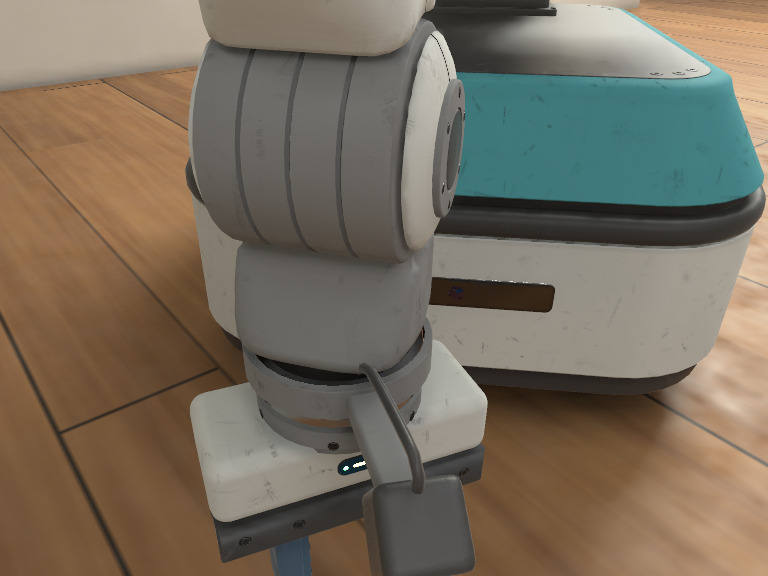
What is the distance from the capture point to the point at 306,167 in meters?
0.164

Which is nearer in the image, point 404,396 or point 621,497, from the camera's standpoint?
point 404,396

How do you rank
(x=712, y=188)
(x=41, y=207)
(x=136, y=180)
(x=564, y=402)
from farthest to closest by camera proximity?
1. (x=136, y=180)
2. (x=41, y=207)
3. (x=564, y=402)
4. (x=712, y=188)

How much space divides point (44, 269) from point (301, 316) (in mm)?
657

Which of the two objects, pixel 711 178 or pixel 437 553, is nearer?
pixel 437 553

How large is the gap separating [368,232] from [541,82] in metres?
0.302

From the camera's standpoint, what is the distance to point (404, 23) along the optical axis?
153 millimetres

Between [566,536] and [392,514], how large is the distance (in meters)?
0.322

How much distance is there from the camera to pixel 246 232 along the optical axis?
0.189 metres

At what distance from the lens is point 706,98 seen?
0.420 metres

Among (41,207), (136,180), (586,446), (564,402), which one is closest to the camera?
(586,446)

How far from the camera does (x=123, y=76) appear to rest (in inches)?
62.86

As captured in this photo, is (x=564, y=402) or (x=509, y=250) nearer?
(x=509, y=250)

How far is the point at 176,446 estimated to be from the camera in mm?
501

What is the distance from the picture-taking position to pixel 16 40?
4.709 ft

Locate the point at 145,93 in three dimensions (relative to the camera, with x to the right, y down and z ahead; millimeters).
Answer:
(-548, -447, 1452)

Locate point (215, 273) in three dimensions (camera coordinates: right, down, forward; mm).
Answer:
(-136, -12, 509)

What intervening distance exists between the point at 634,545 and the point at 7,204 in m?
0.903

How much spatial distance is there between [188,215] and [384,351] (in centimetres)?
74.1

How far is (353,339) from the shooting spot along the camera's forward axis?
19.9 cm

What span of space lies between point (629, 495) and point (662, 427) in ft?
0.288

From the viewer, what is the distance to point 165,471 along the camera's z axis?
47.8 cm

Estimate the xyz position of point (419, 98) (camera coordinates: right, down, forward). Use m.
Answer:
(0.009, -0.048, 0.160)
